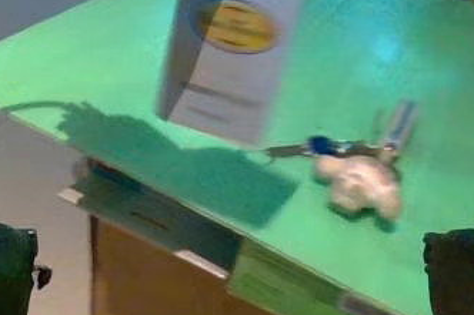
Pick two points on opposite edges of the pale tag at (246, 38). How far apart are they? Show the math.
Real size ~ 5.0 cm
Opposite edges: (175, 20), (288, 50)
Size in the image = sqrt((288 - 175)**2 + (50 - 20)**2) = 117 px
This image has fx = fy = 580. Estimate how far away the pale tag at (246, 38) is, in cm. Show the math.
Depth = focal length * real size / size in the image = 580 * 5.0 / 117 = 24.8 cm
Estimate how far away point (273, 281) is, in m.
0.318
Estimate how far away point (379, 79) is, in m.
0.452
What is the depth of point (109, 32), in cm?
45.1
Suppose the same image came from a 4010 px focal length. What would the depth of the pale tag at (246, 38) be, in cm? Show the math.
Depth = focal length * real size / size in the image = 4010 * 5.0 / 117 = 171.4 cm
